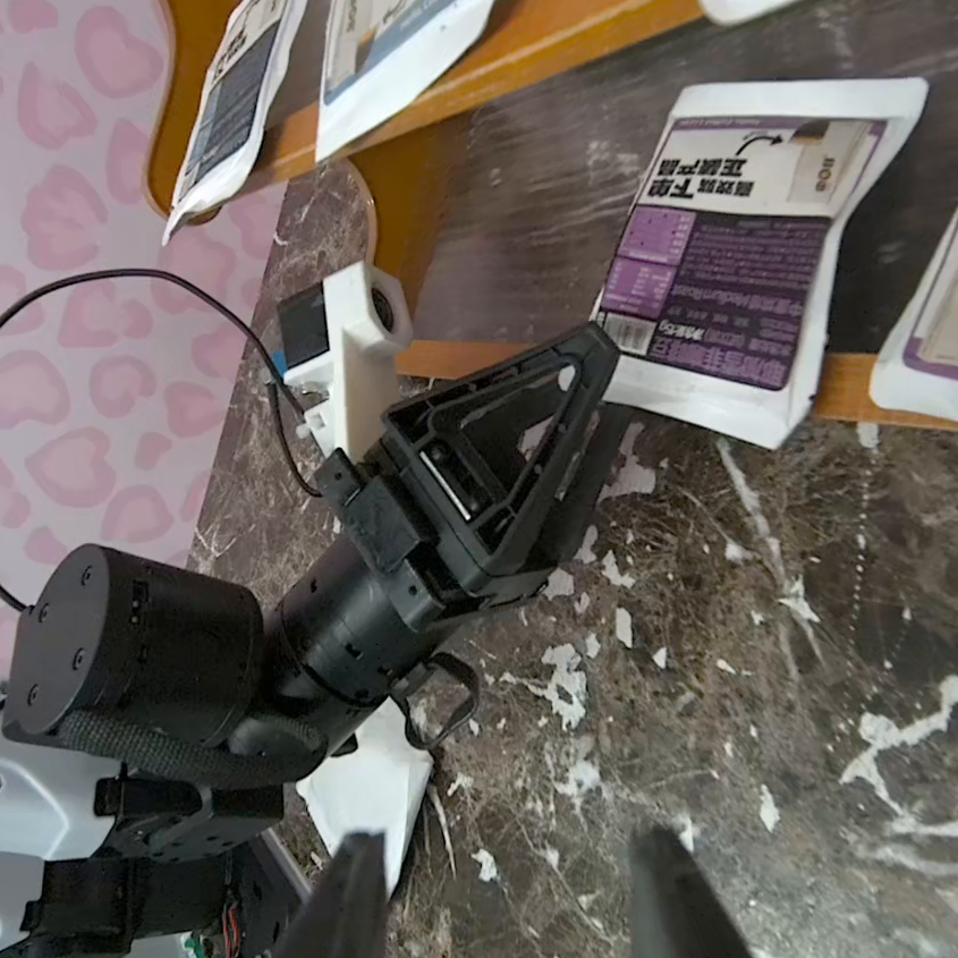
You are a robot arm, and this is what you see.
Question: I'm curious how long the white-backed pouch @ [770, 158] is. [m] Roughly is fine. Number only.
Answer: 0.12

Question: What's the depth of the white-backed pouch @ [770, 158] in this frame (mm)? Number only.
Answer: 267

